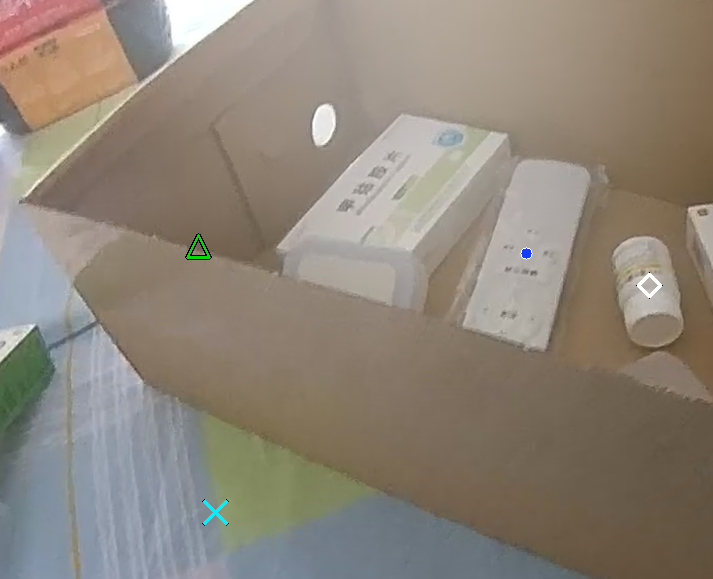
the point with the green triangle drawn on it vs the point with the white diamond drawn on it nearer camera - the point with the white diamond drawn on it
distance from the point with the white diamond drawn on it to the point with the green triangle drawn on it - 22 centimetres
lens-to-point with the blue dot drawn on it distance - 36 centimetres
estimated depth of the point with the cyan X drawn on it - 33 centimetres
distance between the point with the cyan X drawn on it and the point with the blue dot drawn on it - 18 centimetres
